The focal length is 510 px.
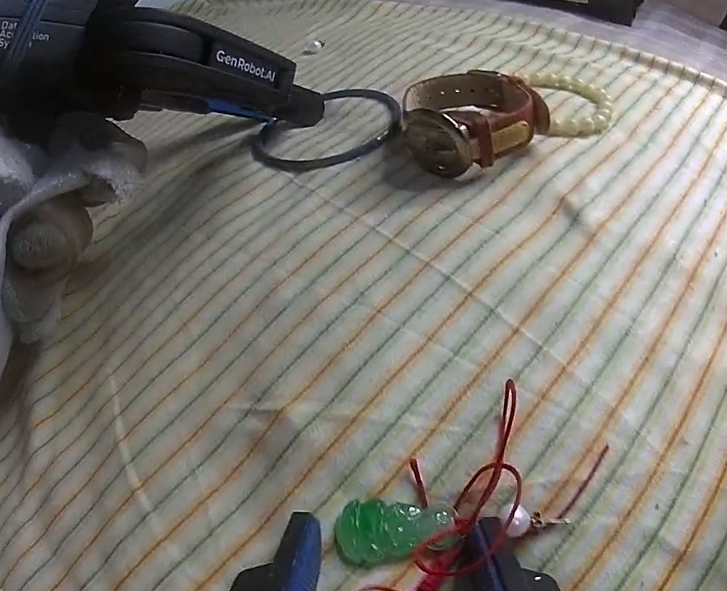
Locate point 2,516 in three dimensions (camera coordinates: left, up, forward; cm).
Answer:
(13.5, -7.2, 13.7)

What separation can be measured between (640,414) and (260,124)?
0.22 m

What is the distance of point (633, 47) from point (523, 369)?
10.29 inches

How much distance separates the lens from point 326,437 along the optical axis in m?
0.13

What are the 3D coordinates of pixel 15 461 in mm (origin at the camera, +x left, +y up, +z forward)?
(133, -55, 151)

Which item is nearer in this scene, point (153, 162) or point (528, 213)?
point (528, 213)

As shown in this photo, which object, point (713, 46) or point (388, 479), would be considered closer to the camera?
point (388, 479)

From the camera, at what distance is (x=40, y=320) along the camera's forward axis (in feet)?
0.53

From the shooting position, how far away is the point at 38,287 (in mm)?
153

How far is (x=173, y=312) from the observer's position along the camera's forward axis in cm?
17.6

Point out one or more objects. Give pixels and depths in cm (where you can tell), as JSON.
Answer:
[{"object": "green pendant", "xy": [386, 530], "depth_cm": 11.5}, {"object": "bangle", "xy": [311, 164]}]

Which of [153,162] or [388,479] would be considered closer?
[388,479]

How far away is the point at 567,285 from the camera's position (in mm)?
151

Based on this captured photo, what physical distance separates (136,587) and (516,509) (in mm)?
108

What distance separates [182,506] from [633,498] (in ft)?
0.41

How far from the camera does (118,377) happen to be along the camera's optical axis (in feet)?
0.54

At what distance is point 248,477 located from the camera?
13.1 centimetres

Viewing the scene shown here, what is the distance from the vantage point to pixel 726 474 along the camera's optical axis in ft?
0.34
